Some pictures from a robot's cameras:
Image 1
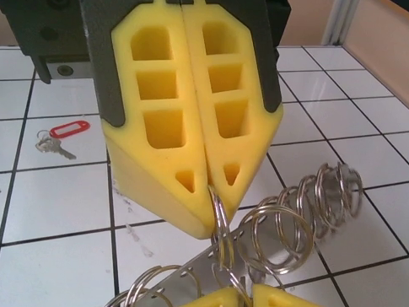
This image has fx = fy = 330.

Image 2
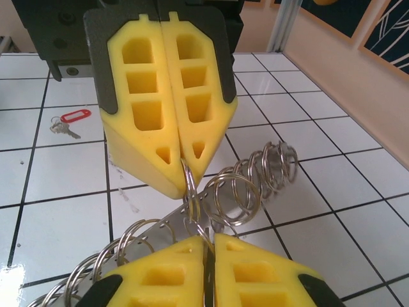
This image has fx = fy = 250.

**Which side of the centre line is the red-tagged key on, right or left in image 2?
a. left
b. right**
a

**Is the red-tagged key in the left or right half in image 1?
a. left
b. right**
a

